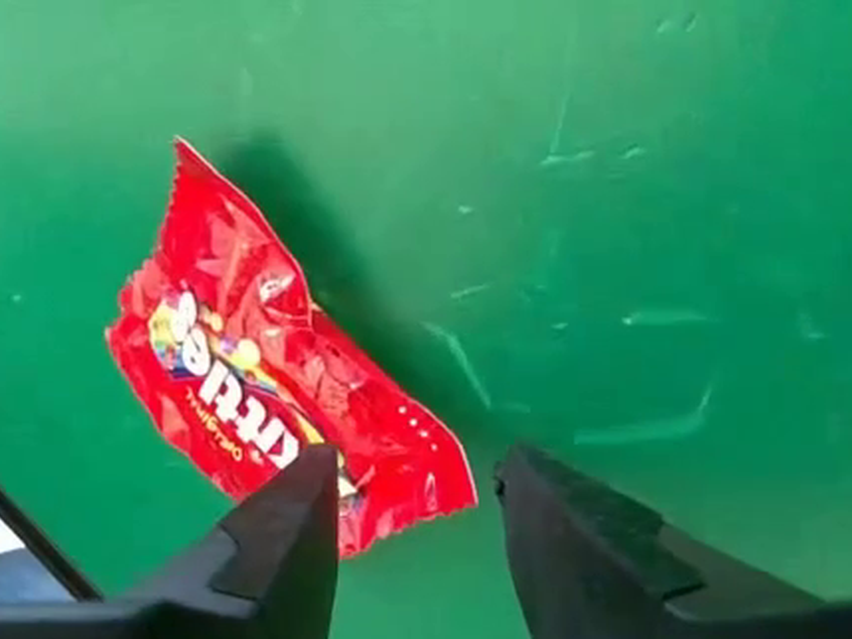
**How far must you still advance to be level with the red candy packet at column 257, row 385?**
Approx. 1.7 centimeters.

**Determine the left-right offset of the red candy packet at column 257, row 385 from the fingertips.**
Left: 3.1 centimeters.

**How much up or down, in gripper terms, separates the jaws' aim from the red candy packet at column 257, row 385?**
Up: 0.8 centimeters.

